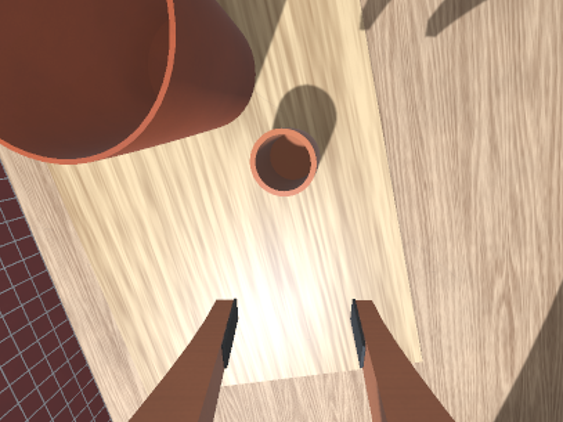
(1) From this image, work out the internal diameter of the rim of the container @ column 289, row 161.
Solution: about 0.035 m
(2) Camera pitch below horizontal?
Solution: about 72 degrees
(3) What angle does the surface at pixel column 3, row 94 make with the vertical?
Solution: about 3 degrees
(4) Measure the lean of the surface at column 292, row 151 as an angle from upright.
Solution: about 90 degrees
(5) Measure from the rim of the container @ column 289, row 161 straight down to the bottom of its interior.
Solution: about 0.038 m
